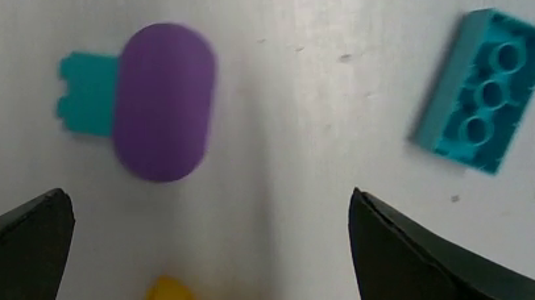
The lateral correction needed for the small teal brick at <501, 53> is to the right.
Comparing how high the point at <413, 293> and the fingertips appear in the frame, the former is lower.
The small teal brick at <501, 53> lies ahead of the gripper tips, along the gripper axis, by 8cm.
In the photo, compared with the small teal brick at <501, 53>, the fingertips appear lower.
